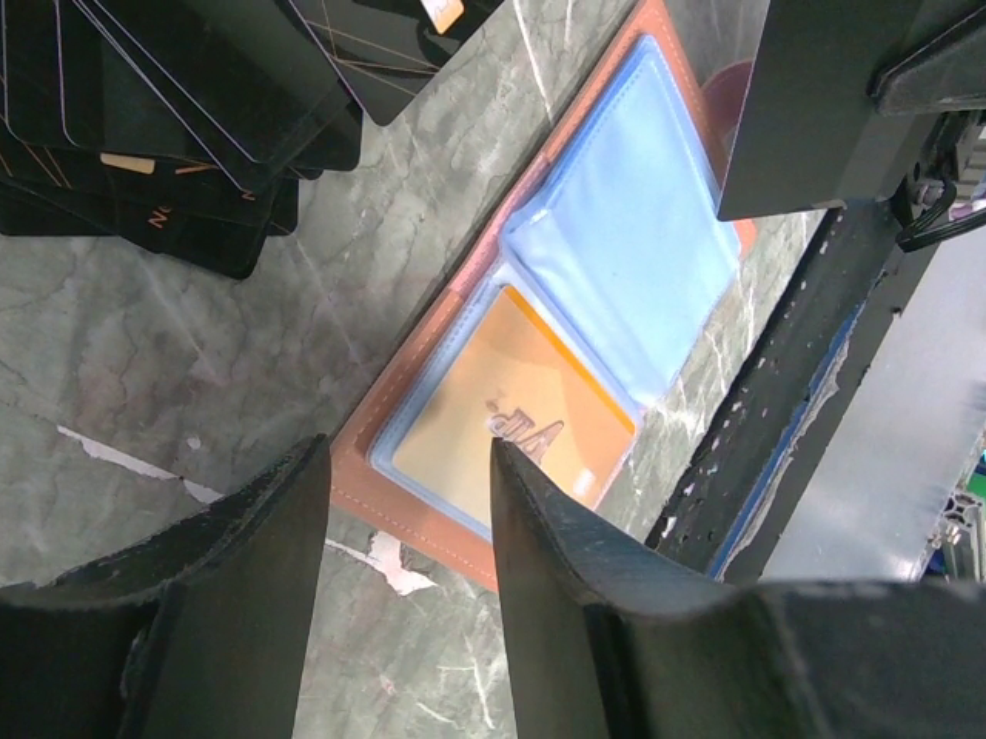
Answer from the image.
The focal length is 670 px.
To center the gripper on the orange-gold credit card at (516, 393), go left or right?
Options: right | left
right
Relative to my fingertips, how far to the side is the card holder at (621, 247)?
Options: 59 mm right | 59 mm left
59 mm right
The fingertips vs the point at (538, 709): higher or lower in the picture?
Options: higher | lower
higher
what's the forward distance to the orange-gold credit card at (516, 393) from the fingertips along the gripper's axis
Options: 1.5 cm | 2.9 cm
2.9 cm
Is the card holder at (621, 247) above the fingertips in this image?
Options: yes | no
yes
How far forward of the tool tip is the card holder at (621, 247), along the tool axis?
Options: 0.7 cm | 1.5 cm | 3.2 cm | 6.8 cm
6.8 cm
